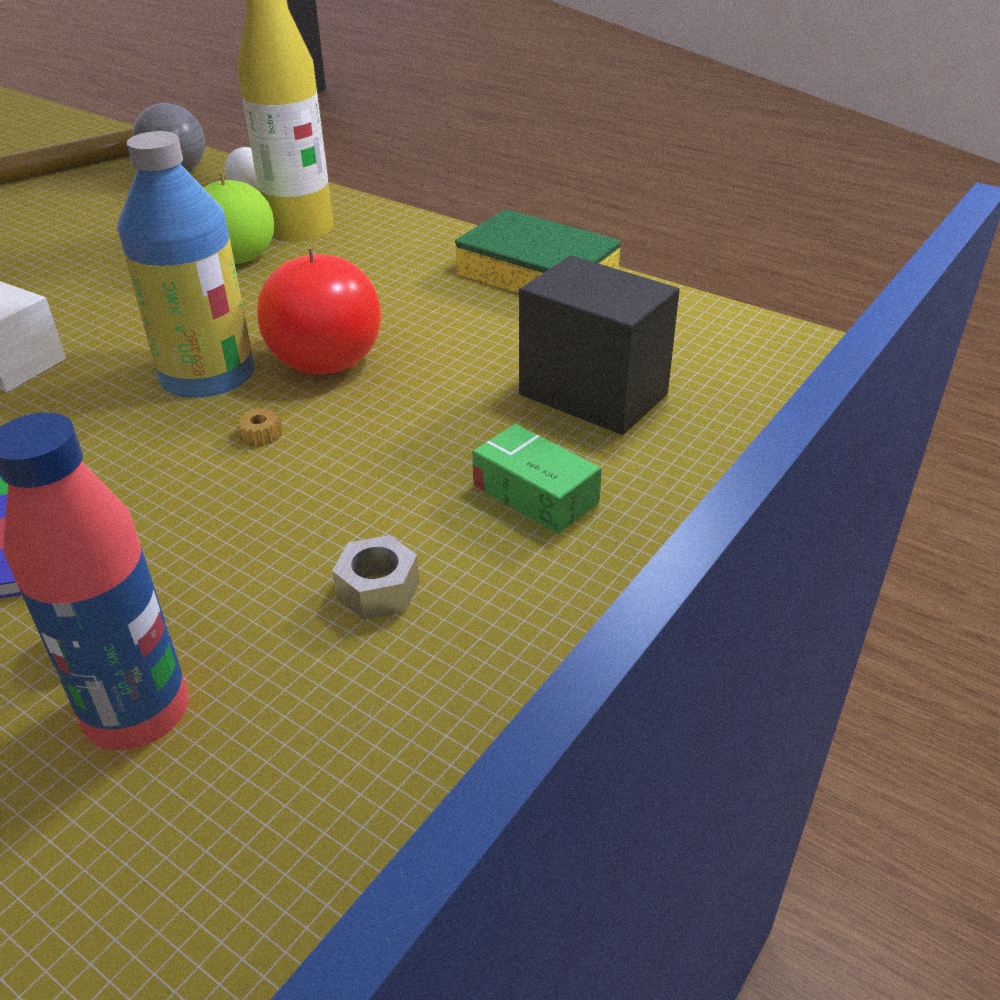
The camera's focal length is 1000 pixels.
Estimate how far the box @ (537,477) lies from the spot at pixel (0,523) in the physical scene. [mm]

About 303 millimetres.

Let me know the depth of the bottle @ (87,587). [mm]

About 391 millimetres.

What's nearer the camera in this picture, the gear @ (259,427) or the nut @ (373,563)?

The nut.

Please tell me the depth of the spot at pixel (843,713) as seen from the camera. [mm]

About 1474 millimetres.

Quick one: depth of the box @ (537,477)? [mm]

About 558 millimetres.

